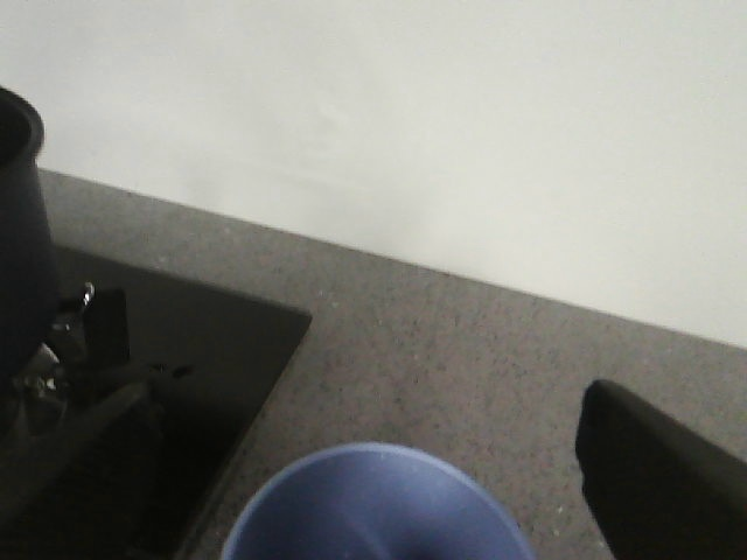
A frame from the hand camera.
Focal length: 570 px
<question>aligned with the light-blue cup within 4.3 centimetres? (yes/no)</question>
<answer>no</answer>
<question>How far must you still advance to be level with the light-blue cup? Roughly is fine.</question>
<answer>6 centimetres ahead.</answer>
